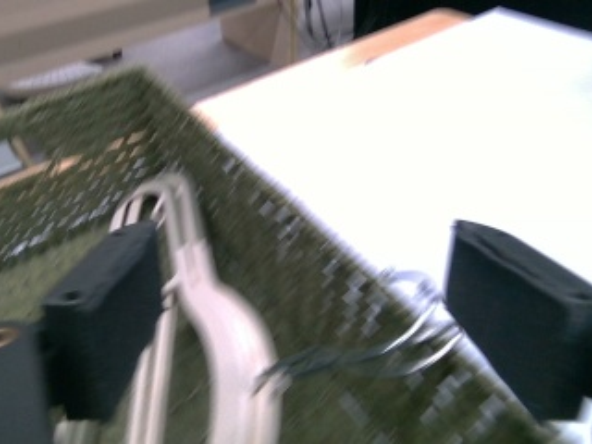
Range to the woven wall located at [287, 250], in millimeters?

216

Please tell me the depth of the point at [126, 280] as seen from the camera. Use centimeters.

7.4

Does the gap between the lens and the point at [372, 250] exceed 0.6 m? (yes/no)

no

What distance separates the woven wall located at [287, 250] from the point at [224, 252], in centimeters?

10.4

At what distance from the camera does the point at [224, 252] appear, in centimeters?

30.6

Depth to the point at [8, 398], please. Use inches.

1.8

